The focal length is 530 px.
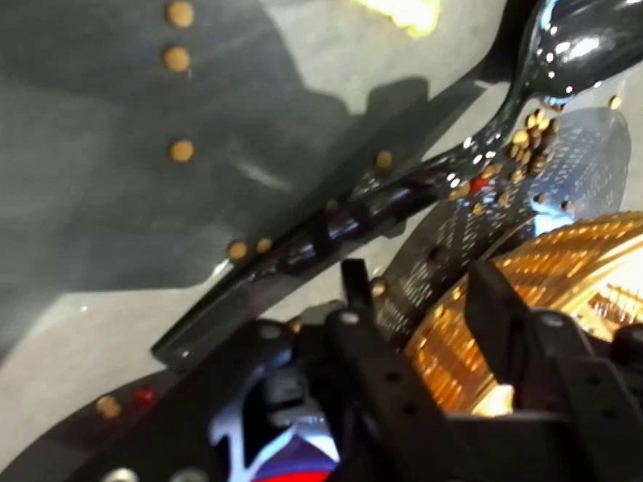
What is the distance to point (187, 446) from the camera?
0.283 feet

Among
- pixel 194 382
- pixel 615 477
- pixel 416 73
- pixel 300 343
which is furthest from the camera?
pixel 416 73

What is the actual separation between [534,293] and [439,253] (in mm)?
46

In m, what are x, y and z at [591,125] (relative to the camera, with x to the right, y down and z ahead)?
(0.122, -0.052, 0.239)

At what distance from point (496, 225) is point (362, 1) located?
0.417ft

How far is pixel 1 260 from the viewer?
133mm

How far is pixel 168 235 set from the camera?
0.504ft

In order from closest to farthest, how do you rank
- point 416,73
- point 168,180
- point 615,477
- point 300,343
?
1. point 615,477
2. point 300,343
3. point 168,180
4. point 416,73

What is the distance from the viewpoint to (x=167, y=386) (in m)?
0.179

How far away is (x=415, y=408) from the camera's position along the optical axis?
8.9cm

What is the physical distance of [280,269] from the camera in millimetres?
179

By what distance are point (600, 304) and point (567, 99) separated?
4.26 inches

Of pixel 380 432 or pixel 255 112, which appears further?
pixel 255 112

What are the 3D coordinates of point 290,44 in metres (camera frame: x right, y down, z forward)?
(-0.009, -0.054, 0.147)

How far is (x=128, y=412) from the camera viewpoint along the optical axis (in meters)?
0.175

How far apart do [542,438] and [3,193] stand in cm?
12.6

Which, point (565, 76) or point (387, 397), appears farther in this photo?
point (565, 76)

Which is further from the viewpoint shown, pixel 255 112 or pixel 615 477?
pixel 255 112

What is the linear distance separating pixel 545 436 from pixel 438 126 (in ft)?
0.406

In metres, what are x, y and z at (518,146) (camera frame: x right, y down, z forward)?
(0.081, -0.039, 0.217)

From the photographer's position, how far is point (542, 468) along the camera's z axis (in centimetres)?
8.4

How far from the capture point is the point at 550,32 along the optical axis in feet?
0.582
